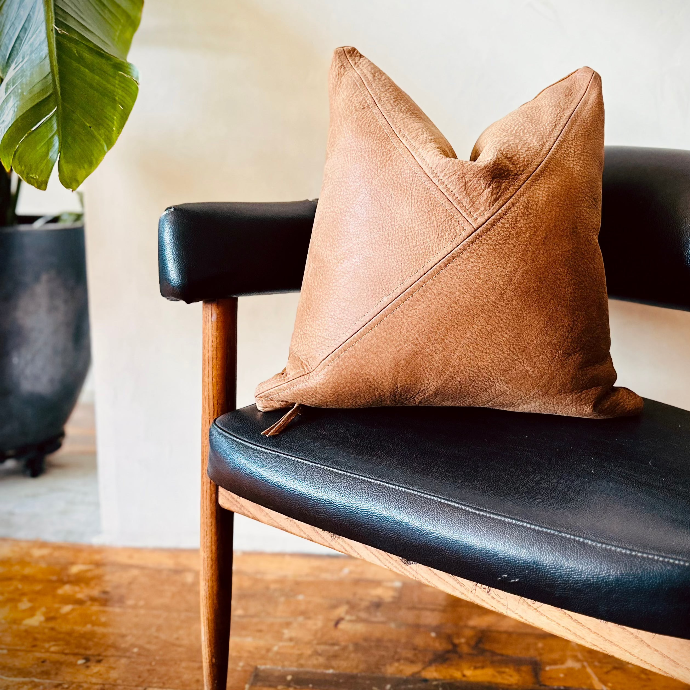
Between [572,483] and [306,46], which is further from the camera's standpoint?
[306,46]

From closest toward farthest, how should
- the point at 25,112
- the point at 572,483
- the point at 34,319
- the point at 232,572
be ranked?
the point at 572,483 < the point at 25,112 < the point at 232,572 < the point at 34,319

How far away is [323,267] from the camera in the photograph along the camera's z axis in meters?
0.76

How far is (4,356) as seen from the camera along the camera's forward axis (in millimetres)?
1446

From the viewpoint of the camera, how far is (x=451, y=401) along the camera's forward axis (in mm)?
770

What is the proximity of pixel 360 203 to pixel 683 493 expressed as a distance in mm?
448

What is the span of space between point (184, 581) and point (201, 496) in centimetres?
50

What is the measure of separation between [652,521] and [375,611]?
2.33 feet

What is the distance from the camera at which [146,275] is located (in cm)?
125

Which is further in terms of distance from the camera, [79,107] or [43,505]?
[43,505]

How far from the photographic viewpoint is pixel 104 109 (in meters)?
0.97

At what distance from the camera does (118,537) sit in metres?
1.36

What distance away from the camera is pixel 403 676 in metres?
0.99

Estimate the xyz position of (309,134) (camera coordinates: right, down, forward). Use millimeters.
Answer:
(-66, -387, 1181)

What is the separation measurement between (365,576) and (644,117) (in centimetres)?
98

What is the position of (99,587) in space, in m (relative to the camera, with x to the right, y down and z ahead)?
(-0.46, 0.45, 1.21)

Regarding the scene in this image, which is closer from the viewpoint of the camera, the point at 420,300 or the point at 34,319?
the point at 420,300

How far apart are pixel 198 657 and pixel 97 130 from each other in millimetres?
836

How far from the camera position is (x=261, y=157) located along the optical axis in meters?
1.19

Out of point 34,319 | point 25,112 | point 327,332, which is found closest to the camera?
point 327,332

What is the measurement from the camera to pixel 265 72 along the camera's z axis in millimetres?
1159

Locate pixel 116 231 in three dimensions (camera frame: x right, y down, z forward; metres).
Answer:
(-0.44, -0.22, 1.23)

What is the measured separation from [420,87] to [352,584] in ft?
3.05
